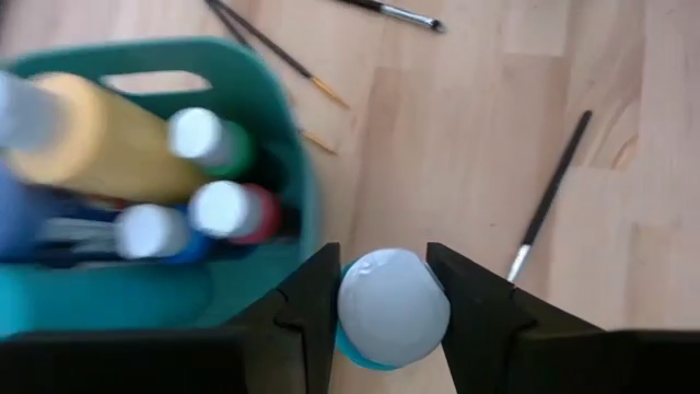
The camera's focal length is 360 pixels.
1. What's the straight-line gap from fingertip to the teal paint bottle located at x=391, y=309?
2.4cm.
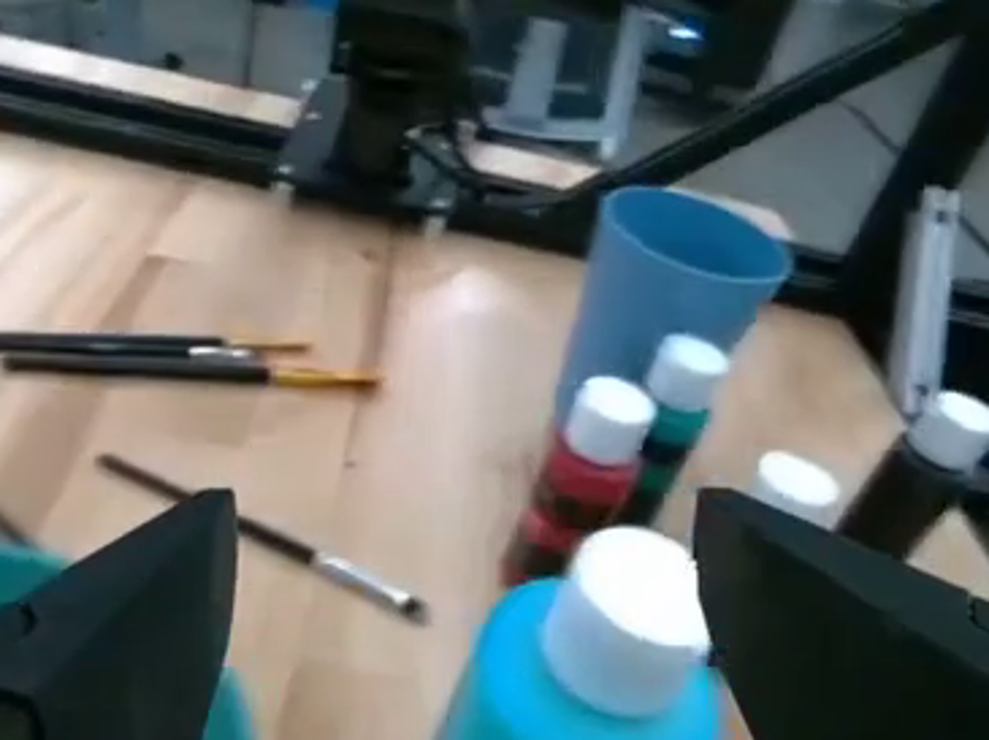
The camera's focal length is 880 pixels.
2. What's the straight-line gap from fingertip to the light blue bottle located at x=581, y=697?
6.7cm.
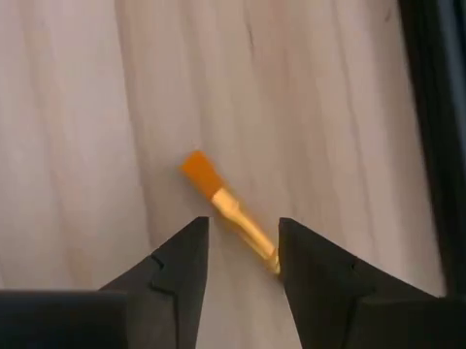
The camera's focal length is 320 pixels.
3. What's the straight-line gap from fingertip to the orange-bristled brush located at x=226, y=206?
1.7cm.
